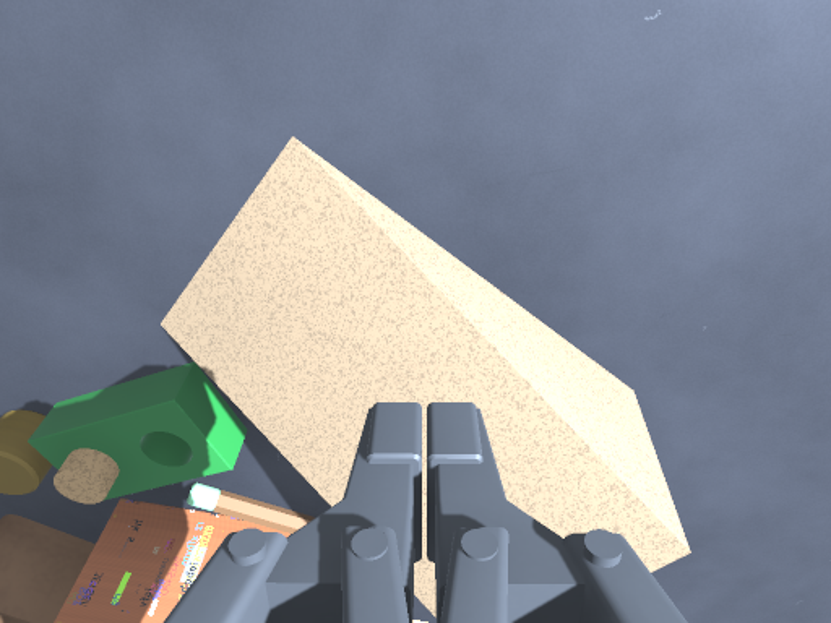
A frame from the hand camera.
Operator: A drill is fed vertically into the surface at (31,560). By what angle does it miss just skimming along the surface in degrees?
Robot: 0°.
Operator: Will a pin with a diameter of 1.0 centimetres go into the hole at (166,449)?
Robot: Yes.
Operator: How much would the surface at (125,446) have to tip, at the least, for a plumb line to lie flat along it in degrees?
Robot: 90°.
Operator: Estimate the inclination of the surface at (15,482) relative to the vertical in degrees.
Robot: 90°.
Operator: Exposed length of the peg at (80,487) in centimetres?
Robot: 1.1 centimetres.
